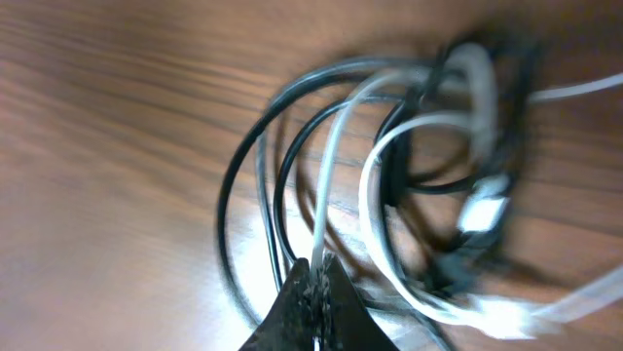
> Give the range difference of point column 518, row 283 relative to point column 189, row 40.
Looks like -2.9 cm.
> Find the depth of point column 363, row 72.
15.2 cm or so.
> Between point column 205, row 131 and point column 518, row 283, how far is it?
Best guess: 17.7 cm.
